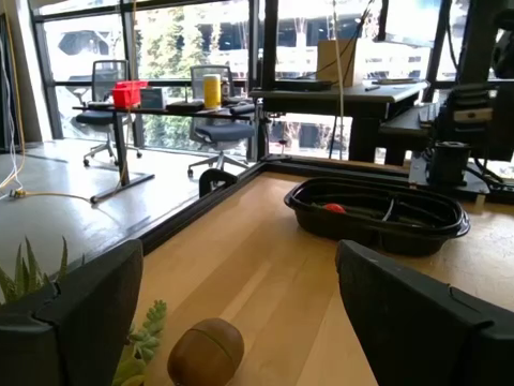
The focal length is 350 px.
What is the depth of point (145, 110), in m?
2.28
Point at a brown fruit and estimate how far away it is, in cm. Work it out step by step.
Location: (205, 358)
Edge pixels: (171, 352), (243, 352)
Size in the image = 243 - 171 = 72 px
Physical size ≈ 5.7 cm
Distance = focal length · physical size / size in the image = 350 · 5.7 / 72 = 27.7 cm
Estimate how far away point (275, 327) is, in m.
0.34
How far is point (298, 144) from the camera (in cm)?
290.5
